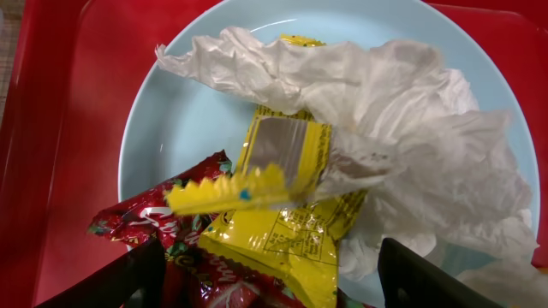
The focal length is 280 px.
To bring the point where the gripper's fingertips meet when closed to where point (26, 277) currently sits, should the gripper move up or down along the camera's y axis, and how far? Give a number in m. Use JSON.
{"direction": "down", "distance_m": 0.020}

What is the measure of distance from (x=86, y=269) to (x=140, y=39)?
11.5cm

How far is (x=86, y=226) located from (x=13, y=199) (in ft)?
0.099

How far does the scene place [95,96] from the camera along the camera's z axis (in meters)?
0.138

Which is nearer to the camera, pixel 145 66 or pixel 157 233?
pixel 157 233

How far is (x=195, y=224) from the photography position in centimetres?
9.4

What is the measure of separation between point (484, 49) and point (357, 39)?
78mm

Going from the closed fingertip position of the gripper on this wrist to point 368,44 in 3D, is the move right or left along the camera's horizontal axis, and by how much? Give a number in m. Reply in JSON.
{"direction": "right", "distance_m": 0.050}

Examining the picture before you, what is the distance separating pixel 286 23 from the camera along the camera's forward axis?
0.140 meters

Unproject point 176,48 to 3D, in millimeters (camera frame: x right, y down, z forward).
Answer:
(-44, -48, 124)

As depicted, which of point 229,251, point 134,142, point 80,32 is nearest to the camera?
point 229,251

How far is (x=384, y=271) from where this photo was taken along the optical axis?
92 millimetres

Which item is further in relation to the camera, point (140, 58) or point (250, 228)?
point (140, 58)

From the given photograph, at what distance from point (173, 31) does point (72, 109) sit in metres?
0.064

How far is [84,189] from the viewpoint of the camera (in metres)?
0.131

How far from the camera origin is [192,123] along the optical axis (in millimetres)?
135

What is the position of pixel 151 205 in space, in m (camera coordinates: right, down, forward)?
(-0.041, 0.017, 0.092)

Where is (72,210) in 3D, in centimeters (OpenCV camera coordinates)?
(-9.5, 2.6, 12.9)

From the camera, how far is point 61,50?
0.136 meters

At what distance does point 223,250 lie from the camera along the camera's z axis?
90 millimetres

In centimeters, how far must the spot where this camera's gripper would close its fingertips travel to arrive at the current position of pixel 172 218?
3.5

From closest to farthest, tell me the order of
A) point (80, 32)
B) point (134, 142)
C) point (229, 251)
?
point (229, 251)
point (134, 142)
point (80, 32)

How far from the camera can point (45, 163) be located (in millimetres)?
129

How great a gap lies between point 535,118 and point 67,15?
10.00 inches

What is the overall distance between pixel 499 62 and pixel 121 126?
0.208m

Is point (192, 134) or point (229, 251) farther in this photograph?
point (192, 134)

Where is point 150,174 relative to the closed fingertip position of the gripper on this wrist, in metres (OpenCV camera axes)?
(-0.055, -0.025, 0.029)
